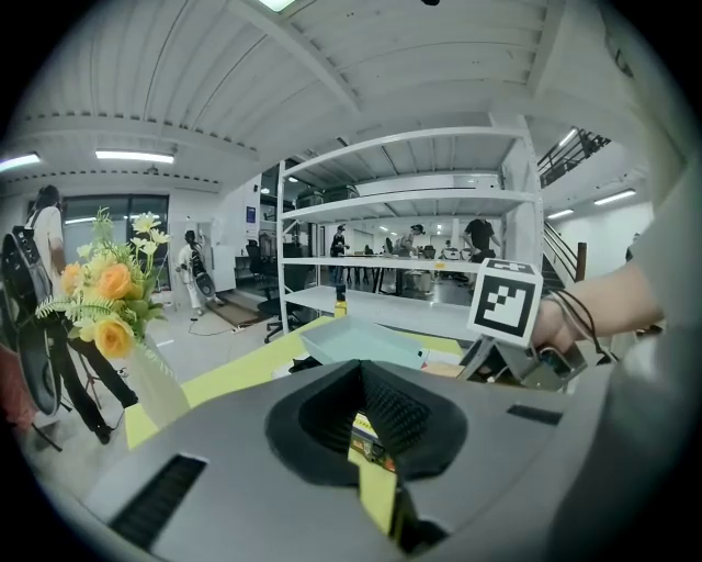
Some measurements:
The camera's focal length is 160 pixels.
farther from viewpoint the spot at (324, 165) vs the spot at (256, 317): The spot at (256, 317).
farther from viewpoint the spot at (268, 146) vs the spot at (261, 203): The spot at (261, 203).
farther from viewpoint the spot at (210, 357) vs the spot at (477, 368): The spot at (210, 357).
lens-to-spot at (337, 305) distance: 0.5 m.
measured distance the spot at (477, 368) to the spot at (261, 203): 5.9 m.
